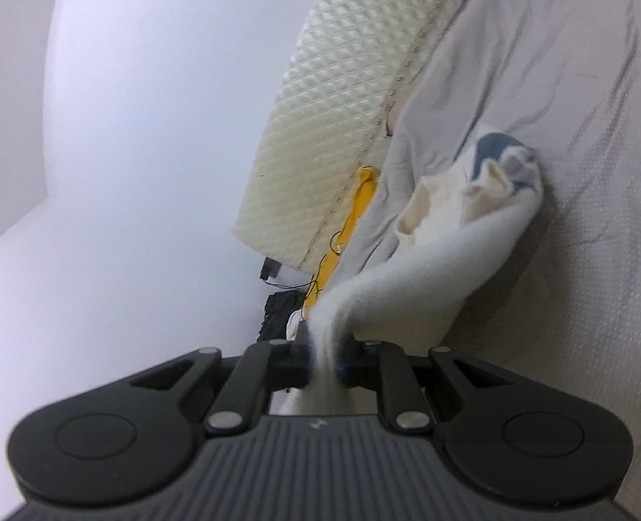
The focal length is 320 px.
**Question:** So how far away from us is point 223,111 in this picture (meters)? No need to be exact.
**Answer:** 1.17

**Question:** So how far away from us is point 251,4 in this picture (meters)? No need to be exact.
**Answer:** 0.88

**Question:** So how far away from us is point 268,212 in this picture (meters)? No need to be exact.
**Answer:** 1.33

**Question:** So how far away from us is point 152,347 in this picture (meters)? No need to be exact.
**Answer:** 1.71

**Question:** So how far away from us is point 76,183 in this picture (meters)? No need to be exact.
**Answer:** 1.32

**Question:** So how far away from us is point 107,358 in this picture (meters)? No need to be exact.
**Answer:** 1.61

